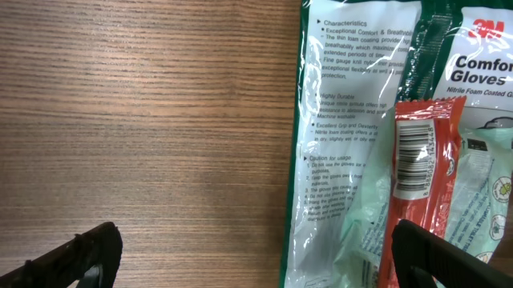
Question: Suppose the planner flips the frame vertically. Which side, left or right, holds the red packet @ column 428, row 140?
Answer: right

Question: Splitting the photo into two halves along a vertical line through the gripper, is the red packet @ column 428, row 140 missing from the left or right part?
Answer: left

